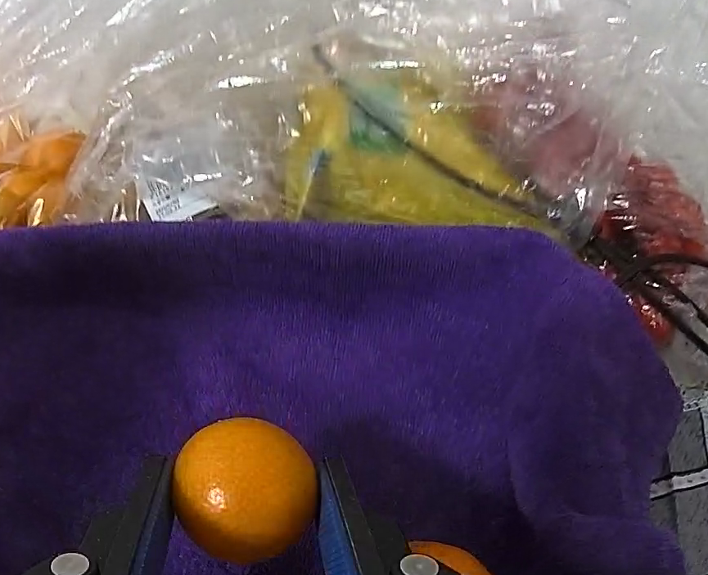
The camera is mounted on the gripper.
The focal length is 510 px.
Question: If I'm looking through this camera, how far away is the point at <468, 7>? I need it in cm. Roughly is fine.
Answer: 15 cm

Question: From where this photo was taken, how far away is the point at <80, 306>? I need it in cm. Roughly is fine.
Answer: 18 cm

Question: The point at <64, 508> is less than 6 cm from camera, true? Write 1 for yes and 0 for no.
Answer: 0

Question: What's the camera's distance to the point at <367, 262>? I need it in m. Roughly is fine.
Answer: 0.17 m

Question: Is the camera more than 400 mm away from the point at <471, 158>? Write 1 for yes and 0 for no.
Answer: 0

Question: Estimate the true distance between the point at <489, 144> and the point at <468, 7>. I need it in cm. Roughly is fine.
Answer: 5 cm

